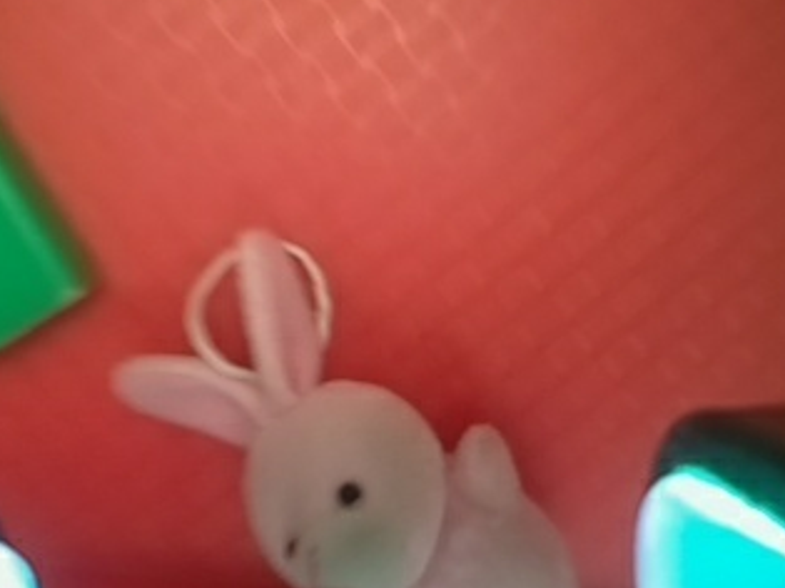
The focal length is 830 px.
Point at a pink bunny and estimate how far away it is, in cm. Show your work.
Position in the image: (439, 576)
Endpoints: (293, 585), (506, 447)
Apparent span = sqrt((506 - 293)^2 + (585 - 447)^2) = 254 px
Real span: about 4.5 cm
Distance from the camera = focal length * real span / apparent span = 830 * 4.5 / 254 = 14.7 cm
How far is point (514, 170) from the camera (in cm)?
15.9
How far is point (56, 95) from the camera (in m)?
0.155
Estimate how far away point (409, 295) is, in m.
0.160
